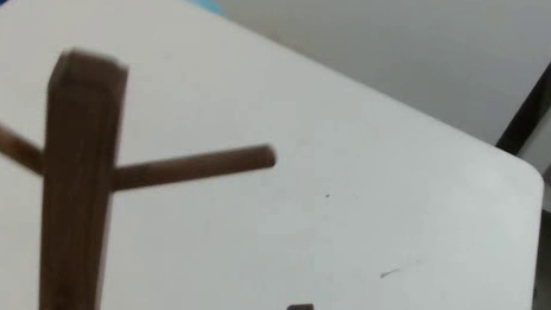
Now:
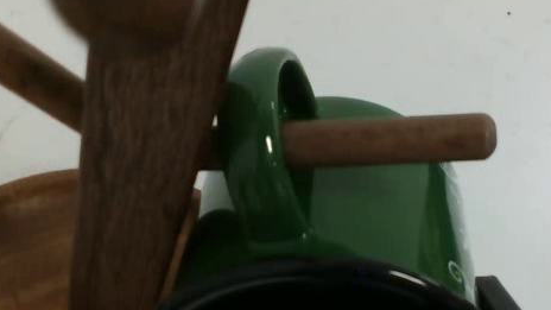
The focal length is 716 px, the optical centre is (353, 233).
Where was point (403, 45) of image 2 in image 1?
[250, 231]
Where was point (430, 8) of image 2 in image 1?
[269, 201]
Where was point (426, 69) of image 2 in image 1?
[267, 245]
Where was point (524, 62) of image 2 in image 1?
[337, 227]
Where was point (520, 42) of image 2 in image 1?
[335, 213]
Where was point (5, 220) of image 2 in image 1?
out of view
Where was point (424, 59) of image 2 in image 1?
[265, 238]
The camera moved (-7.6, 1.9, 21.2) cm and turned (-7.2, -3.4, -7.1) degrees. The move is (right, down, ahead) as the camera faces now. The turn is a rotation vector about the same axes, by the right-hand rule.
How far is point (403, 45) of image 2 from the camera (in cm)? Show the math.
Match in image 1: (250, 231)
Lens distortion: small
Corrected for the turn = (250, 231) rotated by (7.2, 3.4, 7.1) degrees = (299, 131)
Disparity in x = 299 - 403 = -104 px
Pixels from centre = 299 - 353 = -54 px
Depth = (focal length * move right - pixels from centre * move ahead) / disparity = (716 * (-7.6) - (-54) * 21.2) / (-104) = (-5441.6 - (-1144.8)) / (-104) = -4296.8 / (-104) = 41.3 cm
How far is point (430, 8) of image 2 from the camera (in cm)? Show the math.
Match in image 1: (269, 201)
Lens distortion: small
Corrected for the turn = (269, 201) rotated by (7.2, 3.4, 7.1) degrees = (321, 103)
Disparity in x = 321 - 430 = -109 px
Pixels from centre = 321 - 353 = -32 px
Depth = (focal length * move right - pixels from centre * move ahead) / disparity = (716 * (-7.6) - (-32) * 21.2) / (-109) = (-5441.6 - (-678.4)) / (-109) = -4763.2 / (-109) = 43.7 cm
